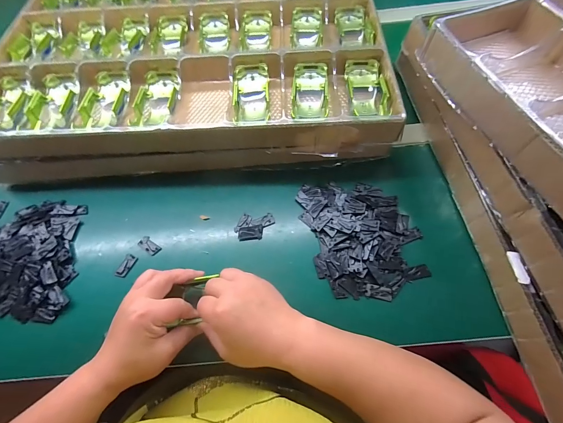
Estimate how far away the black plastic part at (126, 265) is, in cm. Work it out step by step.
Endpoints: (133, 255), (118, 277)
Real span ~ 3.9 cm
Span in pixels = sqrt((133 - 118)**2 + (277 - 255)**2) = 27 px
Focal length ~ 290 px
Depth = focal length * real span / span in pixels = 290 * 3.9 / 27 = 41.9 cm
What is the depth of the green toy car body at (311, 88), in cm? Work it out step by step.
Endpoints: (309, 63), (309, 119)
Real span ~ 8.8 cm
Span in pixels = 119 - 63 = 56 px
Depth = focal length * real span / span in pixels = 290 * 8.8 / 56 = 45.6 cm
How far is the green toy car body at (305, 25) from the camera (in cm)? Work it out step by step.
Endpoints: (306, 7), (306, 48)
Real span ~ 7.4 cm
Span in pixels = 48 - 7 = 41 px
Depth = focal length * real span / span in pixels = 290 * 7.4 / 41 = 52.3 cm
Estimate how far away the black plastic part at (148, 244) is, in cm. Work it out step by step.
Endpoints: (141, 238), (157, 253)
Real span ~ 3.3 cm
Span in pixels = sqrt((157 - 141)**2 + (253 - 238)**2) = 22 px
Depth = focal length * real span / span in pixels = 290 * 3.3 / 22 = 43.5 cm
